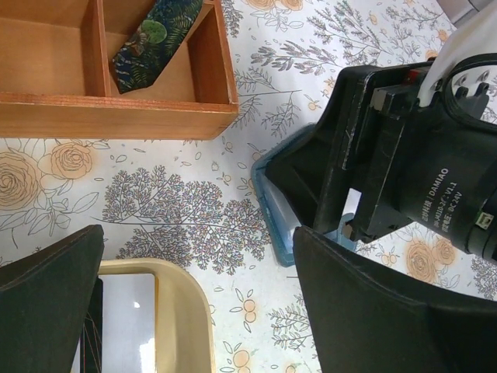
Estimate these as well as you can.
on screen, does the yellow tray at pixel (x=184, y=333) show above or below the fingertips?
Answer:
The yellow tray at pixel (x=184, y=333) appears below the fingertips in the photo.
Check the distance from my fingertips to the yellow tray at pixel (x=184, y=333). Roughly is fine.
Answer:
I'd put it at 0.10 metres.
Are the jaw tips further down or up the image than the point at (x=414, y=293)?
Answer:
The jaw tips are further up in the image.
